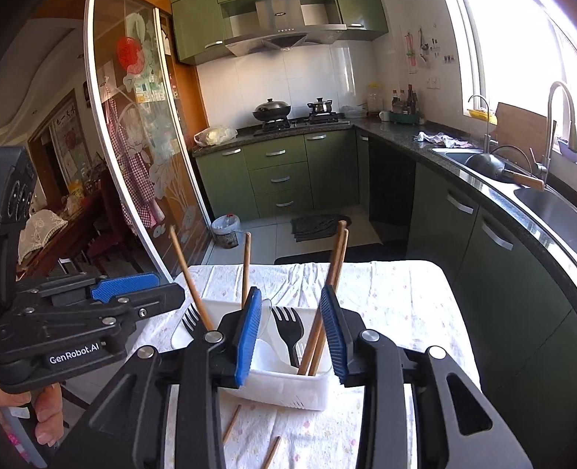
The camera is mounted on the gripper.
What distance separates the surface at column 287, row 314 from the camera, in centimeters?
18.6 cm
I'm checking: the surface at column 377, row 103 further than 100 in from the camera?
No
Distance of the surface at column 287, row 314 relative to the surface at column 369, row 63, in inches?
93.6 in
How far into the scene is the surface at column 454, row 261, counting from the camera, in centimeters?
62.0 cm
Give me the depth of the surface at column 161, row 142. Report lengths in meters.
1.216 m
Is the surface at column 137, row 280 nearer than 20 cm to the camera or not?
Yes
